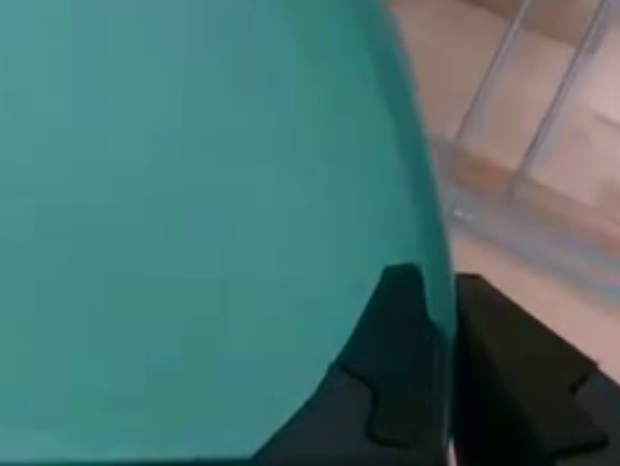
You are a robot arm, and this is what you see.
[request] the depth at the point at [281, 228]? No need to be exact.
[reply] It's 140 mm away.
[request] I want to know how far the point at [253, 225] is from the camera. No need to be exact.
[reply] Roughly 145 mm.
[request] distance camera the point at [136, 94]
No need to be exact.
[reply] Its depth is about 151 mm.
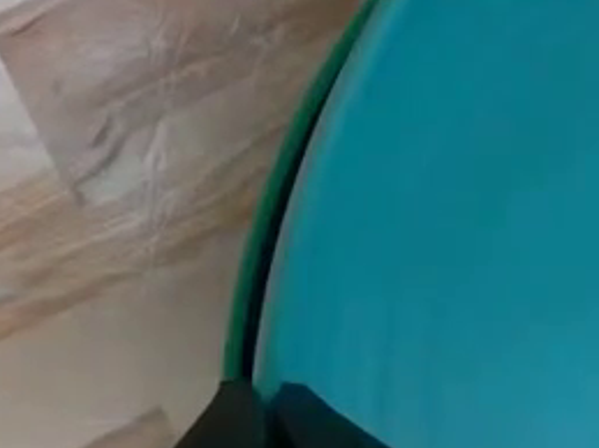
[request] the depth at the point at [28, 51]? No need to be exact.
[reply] It's 154 mm away.
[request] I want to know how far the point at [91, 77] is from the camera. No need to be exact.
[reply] Roughly 159 mm.
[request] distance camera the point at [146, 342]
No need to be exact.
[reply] Its depth is about 164 mm.
